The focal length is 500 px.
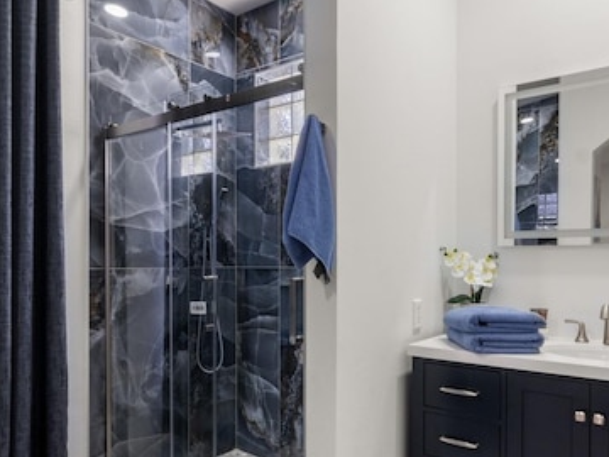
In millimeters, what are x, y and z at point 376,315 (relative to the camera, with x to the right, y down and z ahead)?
(262, 316, 1751)

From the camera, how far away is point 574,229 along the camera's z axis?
78.6 inches

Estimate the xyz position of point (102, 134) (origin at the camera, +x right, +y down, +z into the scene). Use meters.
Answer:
(-1.00, -0.45, 2.64)

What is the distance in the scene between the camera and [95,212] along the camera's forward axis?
8.49ft

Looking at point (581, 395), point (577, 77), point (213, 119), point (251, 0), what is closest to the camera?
point (581, 395)

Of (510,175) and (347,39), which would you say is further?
(510,175)

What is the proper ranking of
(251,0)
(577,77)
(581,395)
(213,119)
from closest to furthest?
(581,395) → (577,77) → (213,119) → (251,0)

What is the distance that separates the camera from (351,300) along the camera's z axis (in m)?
1.62

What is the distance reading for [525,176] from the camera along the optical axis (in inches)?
84.5

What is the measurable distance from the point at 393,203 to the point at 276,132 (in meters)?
0.98

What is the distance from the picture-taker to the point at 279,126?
2.61 meters

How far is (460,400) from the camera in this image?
170 centimetres

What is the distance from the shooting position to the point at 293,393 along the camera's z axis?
2755 mm

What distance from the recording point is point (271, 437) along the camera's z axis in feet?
9.14

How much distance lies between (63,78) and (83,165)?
40 cm

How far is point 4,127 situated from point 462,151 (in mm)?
1948

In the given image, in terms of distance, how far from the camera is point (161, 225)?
8.85 ft

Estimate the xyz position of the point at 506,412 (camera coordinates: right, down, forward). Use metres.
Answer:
(0.69, 0.63, 1.60)

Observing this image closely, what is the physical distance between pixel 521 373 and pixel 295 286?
121 cm

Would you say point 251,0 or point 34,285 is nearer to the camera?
point 34,285

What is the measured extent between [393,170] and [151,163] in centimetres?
135

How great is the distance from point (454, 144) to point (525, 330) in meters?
1.00

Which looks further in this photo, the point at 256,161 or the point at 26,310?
the point at 256,161
